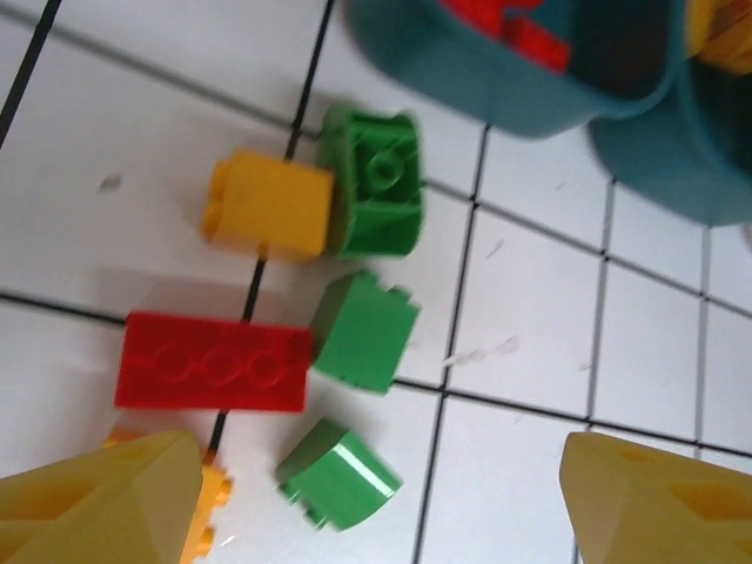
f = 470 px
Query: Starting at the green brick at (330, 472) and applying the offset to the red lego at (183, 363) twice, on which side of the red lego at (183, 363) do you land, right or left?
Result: left
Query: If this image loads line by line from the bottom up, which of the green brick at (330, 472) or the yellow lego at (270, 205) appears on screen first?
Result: the green brick
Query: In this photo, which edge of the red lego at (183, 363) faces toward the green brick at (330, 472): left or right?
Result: right
